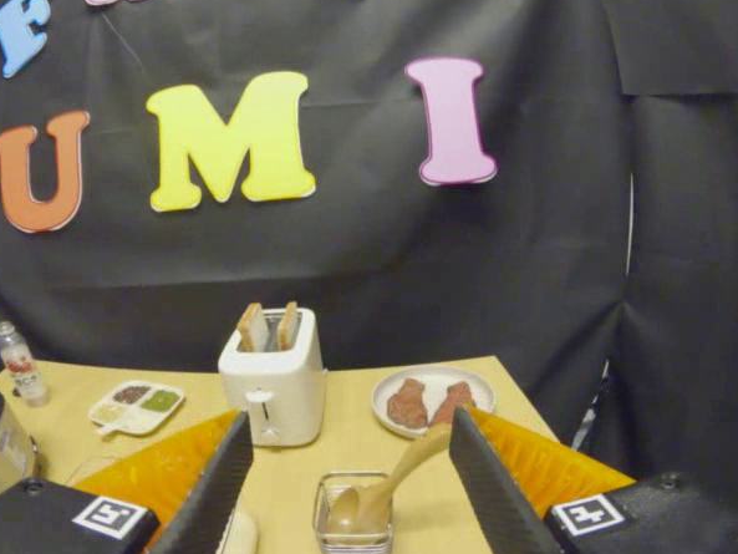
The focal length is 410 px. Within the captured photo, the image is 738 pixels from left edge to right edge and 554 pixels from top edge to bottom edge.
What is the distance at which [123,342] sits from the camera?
794 mm

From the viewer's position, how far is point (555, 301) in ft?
2.88

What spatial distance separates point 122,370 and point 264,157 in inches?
23.92

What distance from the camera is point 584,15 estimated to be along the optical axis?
0.71 meters

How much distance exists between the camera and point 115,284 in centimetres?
76.4

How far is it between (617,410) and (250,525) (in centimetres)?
97.7

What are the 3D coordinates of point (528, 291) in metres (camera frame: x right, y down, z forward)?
(0.365, 0.041, 0.866)

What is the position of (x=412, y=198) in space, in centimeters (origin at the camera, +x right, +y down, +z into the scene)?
(8.9, -17.8, 78.9)

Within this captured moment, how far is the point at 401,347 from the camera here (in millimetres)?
868

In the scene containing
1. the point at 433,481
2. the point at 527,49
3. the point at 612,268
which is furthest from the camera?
the point at 612,268

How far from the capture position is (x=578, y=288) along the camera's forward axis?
2.877ft

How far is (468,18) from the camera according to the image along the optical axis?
71.9cm

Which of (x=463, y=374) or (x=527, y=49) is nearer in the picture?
(x=463, y=374)

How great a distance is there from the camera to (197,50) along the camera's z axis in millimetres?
678

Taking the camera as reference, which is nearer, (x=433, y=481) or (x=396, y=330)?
(x=433, y=481)

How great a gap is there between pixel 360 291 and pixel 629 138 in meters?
0.81

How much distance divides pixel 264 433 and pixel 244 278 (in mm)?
394

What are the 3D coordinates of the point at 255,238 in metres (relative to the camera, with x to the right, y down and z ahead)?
(-0.229, -0.088, 0.787)

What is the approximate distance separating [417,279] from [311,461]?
472 millimetres

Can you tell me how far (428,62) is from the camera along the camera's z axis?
73.0cm

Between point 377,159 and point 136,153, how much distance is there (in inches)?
20.40

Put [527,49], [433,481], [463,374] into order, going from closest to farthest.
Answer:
[433,481] → [463,374] → [527,49]

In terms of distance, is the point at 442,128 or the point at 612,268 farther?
the point at 612,268
